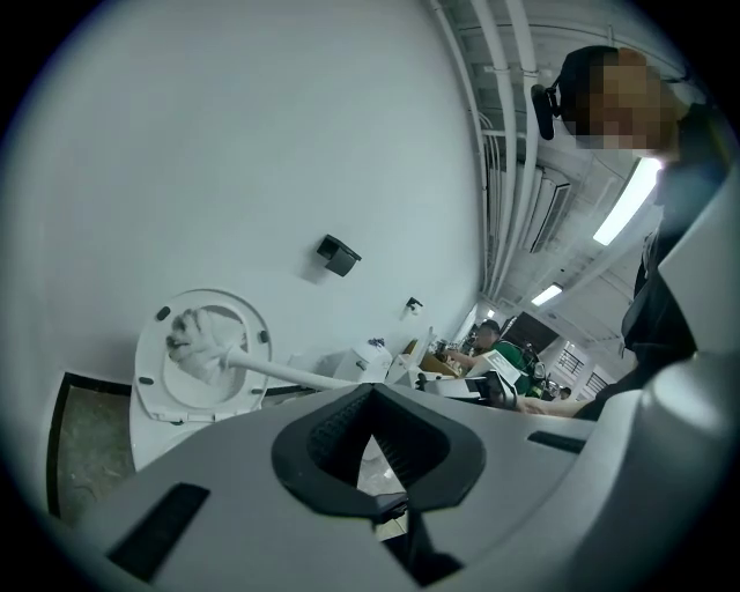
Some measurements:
Looking through the camera, point 482,303 is about 5.0 m away.
distance from point 415,254 to point 458,320 is roughly 3.1 m
Relative to the camera, point 459,372 sits at a depth of 2.2 m.
The distance between the lens and point 273,153 is 0.5 m.
In camera coordinates, point 349,353 has a depth of 1.1 m.
